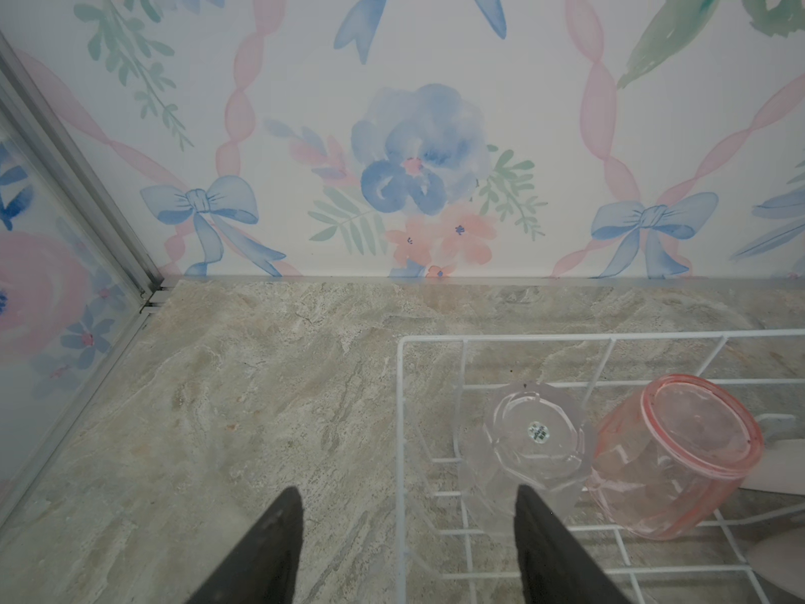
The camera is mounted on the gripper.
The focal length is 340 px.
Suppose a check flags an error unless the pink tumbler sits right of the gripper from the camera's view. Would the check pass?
yes
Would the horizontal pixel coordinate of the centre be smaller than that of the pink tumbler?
yes
